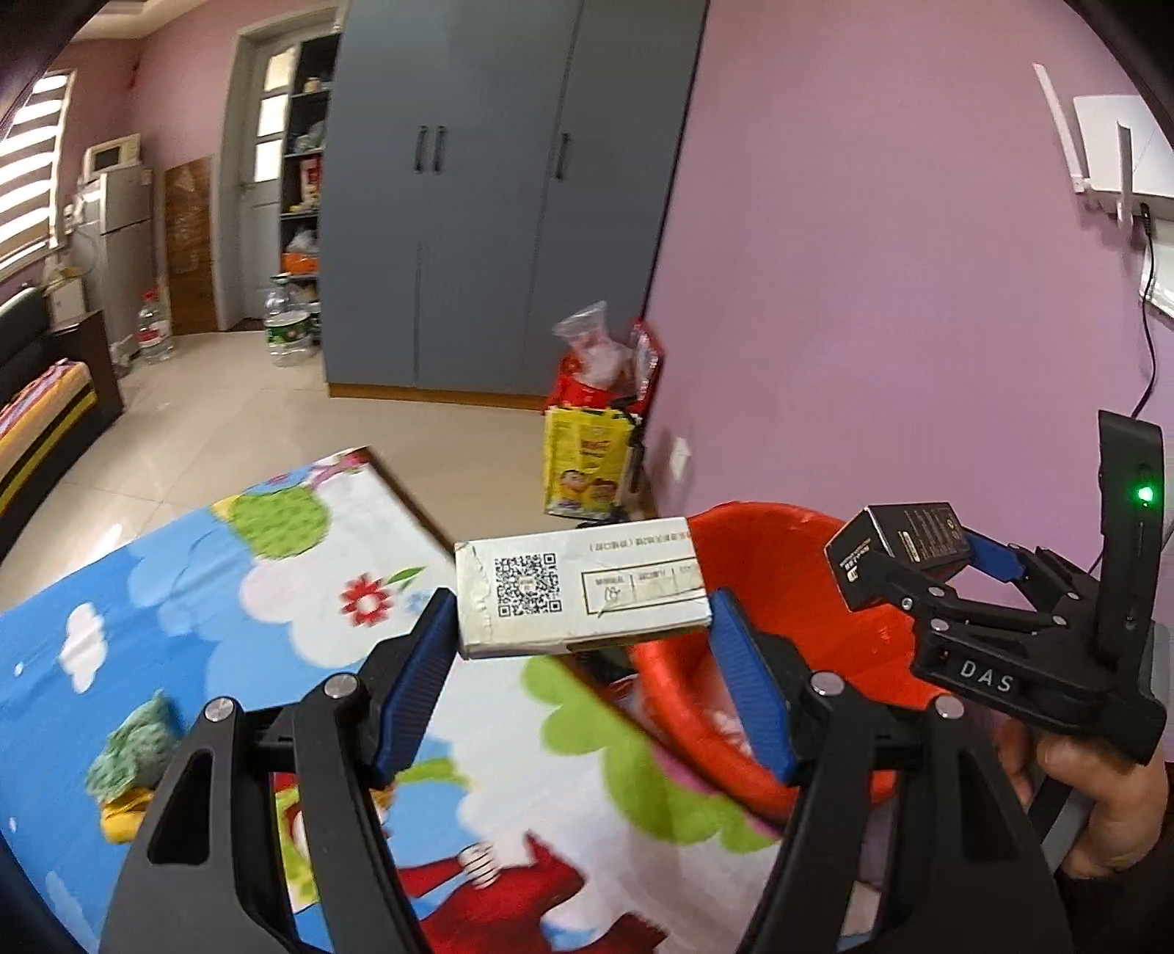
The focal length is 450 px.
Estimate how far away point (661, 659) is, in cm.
24.4
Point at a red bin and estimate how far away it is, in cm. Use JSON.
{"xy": [777, 543], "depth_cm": 37.6}
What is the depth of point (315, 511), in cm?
32.9
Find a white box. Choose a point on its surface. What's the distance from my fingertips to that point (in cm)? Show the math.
Where the fingertips would meet: pixel (583, 600), depth ≈ 13.1 cm
White box: pixel (579, 595), depth ≈ 11.4 cm
Forward = object depth − fingertip depth = 11.4 − 13.1 = -1.7 cm
Right of the fingertips ≈ -0.1 cm
Down from the fingertips ≈ -0.6 cm
Distance = √(forward² + right² + down²) = √((-1.7)² + (-0.1)² + (-0.6)²) = 1.8 cm
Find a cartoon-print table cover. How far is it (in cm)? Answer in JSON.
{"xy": [219, 587], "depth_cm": 24.8}
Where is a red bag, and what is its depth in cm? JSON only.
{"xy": [608, 366], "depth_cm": 147.8}
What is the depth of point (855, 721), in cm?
6.1
